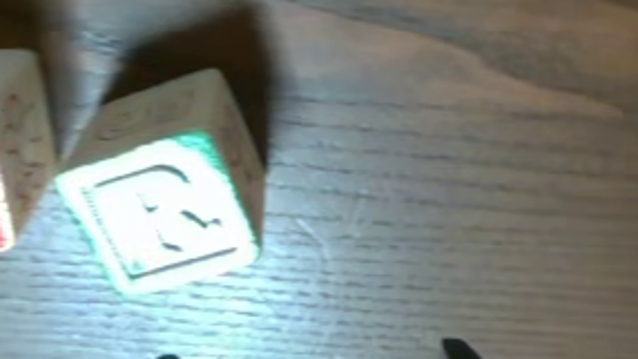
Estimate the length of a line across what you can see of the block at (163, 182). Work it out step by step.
Physical size ≈ 3.9 cm
Opposite edges: (133, 97), (197, 280)
Apparent size = sqrt((197 - 133)^2 + (280 - 97)^2) = 194 px
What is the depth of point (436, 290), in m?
0.18
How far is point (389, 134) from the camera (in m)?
0.16
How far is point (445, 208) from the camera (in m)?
0.17
